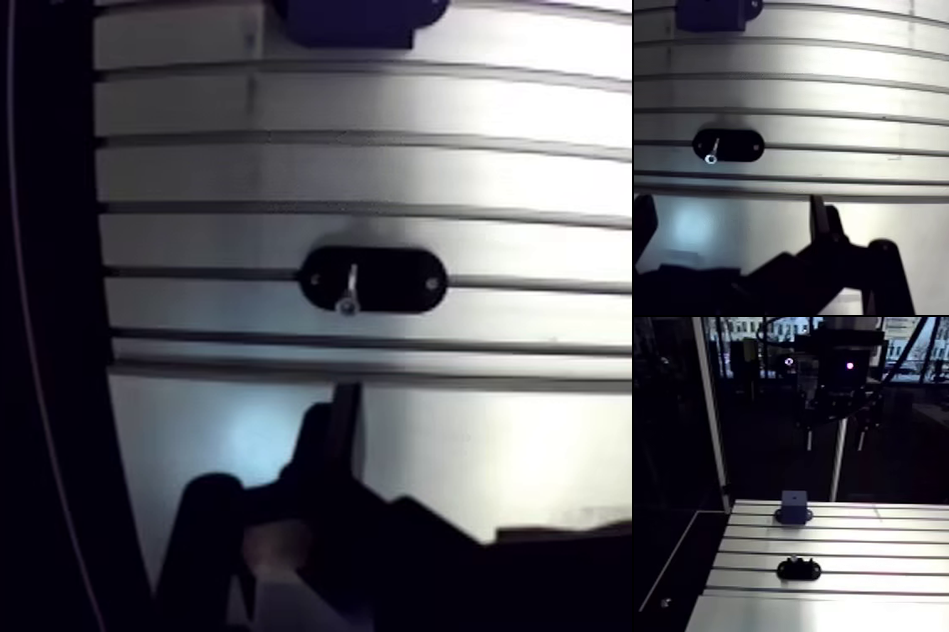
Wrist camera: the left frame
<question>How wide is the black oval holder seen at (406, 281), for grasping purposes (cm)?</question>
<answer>roughly 4.5 cm</answer>
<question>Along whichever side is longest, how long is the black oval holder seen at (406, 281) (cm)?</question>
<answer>roughly 10.7 cm</answer>
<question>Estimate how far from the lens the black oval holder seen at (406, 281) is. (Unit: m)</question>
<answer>roughly 0.451 m</answer>
